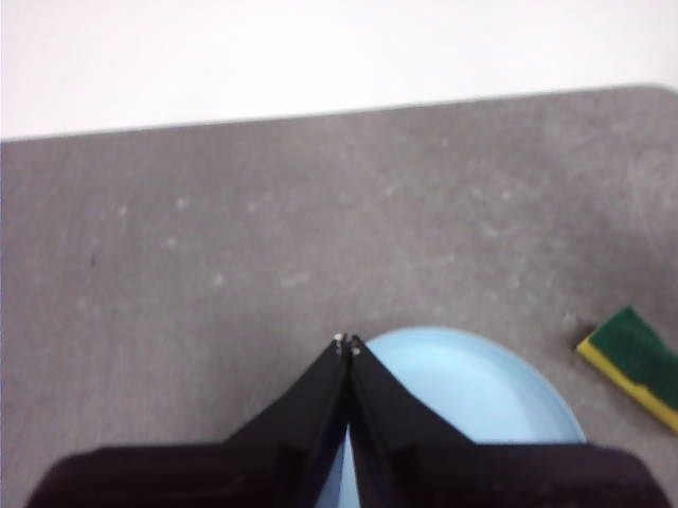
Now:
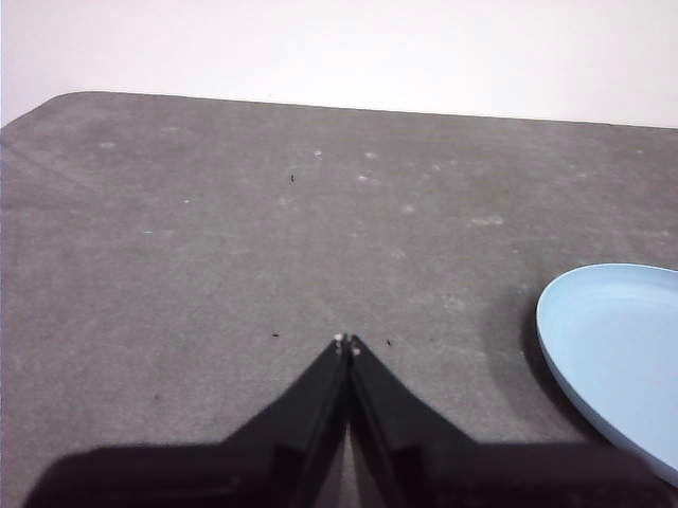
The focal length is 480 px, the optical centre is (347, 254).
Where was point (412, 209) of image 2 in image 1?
[222, 278]
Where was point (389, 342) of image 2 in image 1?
hidden
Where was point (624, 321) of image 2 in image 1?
hidden
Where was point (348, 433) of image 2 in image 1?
on the gripper
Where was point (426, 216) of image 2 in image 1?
[236, 286]
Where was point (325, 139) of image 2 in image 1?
[132, 186]
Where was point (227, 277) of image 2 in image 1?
[24, 434]
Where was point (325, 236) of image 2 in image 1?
[129, 344]
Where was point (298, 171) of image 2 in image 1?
[99, 248]
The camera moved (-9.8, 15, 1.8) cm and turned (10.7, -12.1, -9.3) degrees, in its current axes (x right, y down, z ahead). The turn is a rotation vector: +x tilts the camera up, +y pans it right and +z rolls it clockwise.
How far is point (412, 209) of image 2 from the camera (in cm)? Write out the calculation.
Same point in image 1: (222, 278)
Lens distortion: small
Without the rotation = (222, 278) rotated by (-10.7, 12.1, 9.3) degrees = (315, 355)
Shift in y = 355 - 209 = 146 px
Pixels from centre = 355 - 254 = 101 px
Depth = (focal length × move down - pixels from centre × move ahead) / shift = (480 × 15 - 101 × 1.8) / 146 = (7200 - 181.8) / 146 = 7018.2 / 146 = 48.1 cm
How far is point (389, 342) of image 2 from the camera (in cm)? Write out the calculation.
Same point in image 1: hidden, so can't triangulate
Estimated depth ≈ 31.2 cm
